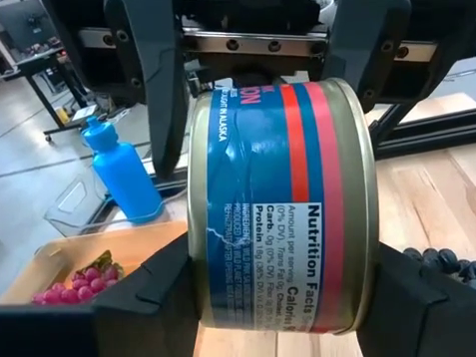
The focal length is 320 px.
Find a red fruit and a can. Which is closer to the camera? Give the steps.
Red fruit: at (80, 282), depth ≈ 43.4 cm
Can: at (284, 211), depth ≈ 7.7 cm
Compare the depths: 7.7 < 43.4
Closer: can
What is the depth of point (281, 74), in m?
0.17
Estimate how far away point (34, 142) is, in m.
4.45
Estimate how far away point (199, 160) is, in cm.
8.0
